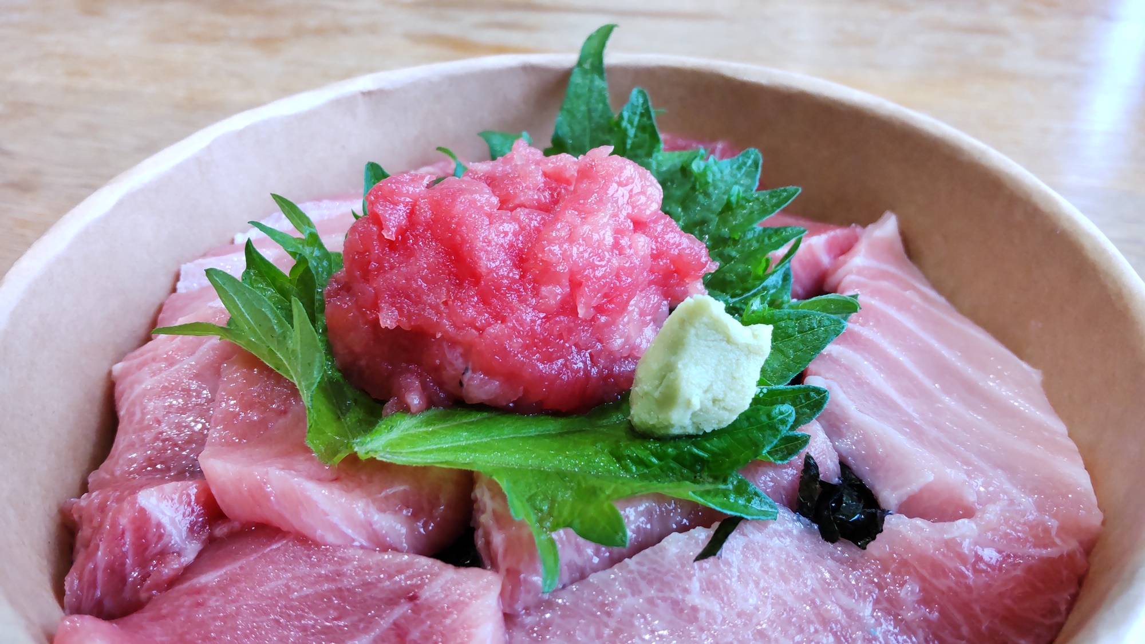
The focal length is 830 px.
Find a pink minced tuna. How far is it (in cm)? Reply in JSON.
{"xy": [508, 282], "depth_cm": 11.1}
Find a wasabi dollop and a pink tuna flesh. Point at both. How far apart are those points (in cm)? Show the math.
Wasabi dollop: pixel (697, 370), depth: about 10.1 cm
Pink tuna flesh: pixel (309, 599), depth: about 10.4 cm
Offset across the image: about 5.7 cm
Depth offset = 10.4 - 10.1 = 0.3 cm
Total distance = sqrt(offset across the image^2 + depth offset^2) = sqrt(5.7^2 + 0.3^2) = 5.7 cm
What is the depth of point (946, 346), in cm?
14.3
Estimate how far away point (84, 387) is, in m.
0.132
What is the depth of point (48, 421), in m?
0.123
